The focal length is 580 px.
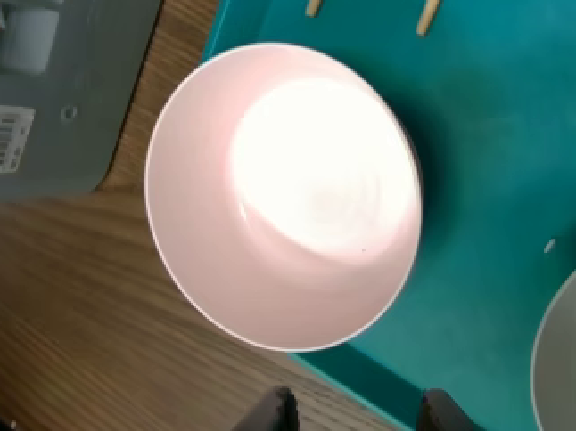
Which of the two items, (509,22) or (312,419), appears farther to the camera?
(312,419)

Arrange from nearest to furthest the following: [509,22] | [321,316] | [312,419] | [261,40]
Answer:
1. [509,22]
2. [321,316]
3. [261,40]
4. [312,419]

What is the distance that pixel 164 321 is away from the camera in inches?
12.93

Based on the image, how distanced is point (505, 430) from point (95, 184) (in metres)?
0.240

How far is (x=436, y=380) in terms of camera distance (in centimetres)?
25.7

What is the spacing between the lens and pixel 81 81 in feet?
0.908

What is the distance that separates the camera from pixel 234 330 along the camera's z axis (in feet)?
0.795

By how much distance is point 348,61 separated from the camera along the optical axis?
0.813ft

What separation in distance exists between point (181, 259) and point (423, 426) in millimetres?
184

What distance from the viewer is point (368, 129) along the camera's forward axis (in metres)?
0.245

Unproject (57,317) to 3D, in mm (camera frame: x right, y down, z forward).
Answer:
(-137, 62, 367)

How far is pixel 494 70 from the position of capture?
22.0 cm

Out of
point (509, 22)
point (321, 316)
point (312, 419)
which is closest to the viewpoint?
point (509, 22)

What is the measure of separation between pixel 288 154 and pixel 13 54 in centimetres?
11.9

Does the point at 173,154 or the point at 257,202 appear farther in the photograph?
the point at 257,202

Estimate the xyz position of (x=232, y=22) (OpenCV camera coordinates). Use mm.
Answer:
(-24, -85, 258)

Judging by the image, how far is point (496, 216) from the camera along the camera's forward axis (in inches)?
9.06

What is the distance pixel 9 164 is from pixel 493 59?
0.214 meters

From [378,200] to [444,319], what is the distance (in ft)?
0.197

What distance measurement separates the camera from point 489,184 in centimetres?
22.9

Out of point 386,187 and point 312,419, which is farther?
point 312,419

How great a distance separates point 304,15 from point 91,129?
0.122 m

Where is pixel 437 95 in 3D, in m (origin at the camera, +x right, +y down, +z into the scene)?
(0.062, -0.050, 0.232)
